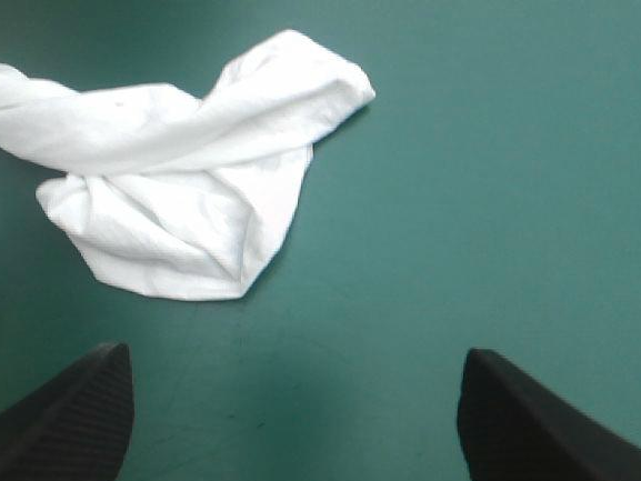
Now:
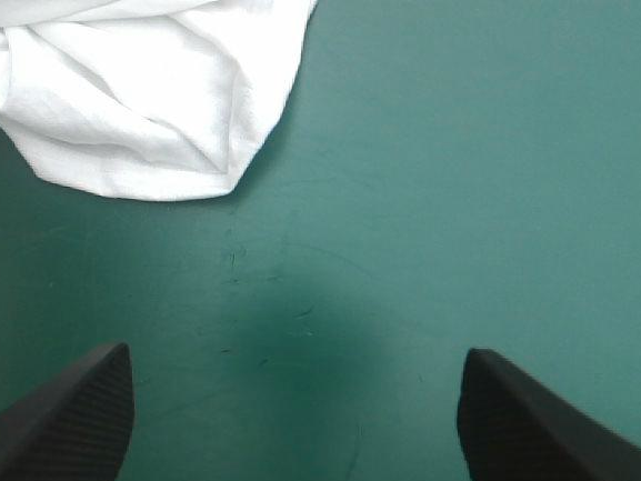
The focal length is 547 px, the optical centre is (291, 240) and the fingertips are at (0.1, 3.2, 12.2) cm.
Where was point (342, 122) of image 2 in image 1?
[327, 247]
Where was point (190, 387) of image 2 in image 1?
[200, 444]
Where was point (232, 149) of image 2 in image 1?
[245, 265]
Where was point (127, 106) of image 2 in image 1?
[170, 232]
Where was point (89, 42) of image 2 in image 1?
[146, 188]
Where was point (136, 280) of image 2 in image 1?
[165, 359]
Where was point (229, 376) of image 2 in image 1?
[231, 436]
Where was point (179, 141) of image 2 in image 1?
[205, 257]
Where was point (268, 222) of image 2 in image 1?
[268, 317]
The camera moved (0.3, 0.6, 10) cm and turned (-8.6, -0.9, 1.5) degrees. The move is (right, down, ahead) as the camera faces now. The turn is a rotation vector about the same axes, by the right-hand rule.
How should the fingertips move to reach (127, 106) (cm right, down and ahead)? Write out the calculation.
Same point in image 1: (170, 232)
Lens distortion: small
With the camera's turn undone = (170, 232) rotated by (8.6, 0.9, -1.5) degrees = (176, 152)
Parallax in x = 176 - 127 = 49 px
Pixels from centre = 176 - 291 = -115 px
Depth = (focal length * move right - pixels from centre * move ahead) / parallax = (547 * 0.3 - (-115) * 10) / 49 = (164.1 - (-1150)) / 49 = 1314.1 / 49 = 26.8 cm
Right of the camera = (x - centre x) * depth / focal length = (127 - 291) * 26.8 / 547 = -8.0 cm
Down from the camera = (y - centre y) * depth / focal length = (106 - 240) * 26.8 / 547 = -6.6 cm
From the fingertips = (right, down, depth) - fingertips = (-8.0, -6.6, 26.8) - (0.1, 3.2, 12.2) = (-8.1, -9.8, 14.6) cm
Would closing now pinch that exact spot? no
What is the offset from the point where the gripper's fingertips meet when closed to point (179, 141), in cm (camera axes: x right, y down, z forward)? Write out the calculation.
Same point in image 1: (205, 257)
Lens distortion: small
With the camera's turn undone = (205, 257) rotated by (8.6, 0.9, -1.5) degrees = (213, 177)
Parallax in y = 177 - 141 = 36 px
Pixels from centre = 177 - 240 = -63 px
Depth = (focal length * move down - pixels from centre * move ahead) / parallax = (547 * 0.6 - (-63) * 10) / 36 = (328.2 - (-630)) / 36 = 958.2 / 36 = 26.6 cm
Right of the camera = (x - centre x) * depth / focal length = (179 - 291) * 26.6 / 547 = -5.4 cm
Down from the camera = (y - centre y) * depth / focal length = (141 - 240) * 26.6 / 547 = -4.8 cm
From the fingertips = (right, down, depth) - fingertips = (-5.4, -4.8, 26.6) - (0.1, 3.2, 12.2) = (-5.5, -8.0, 14.4) cm
Would closing now pinch that exact spot? no
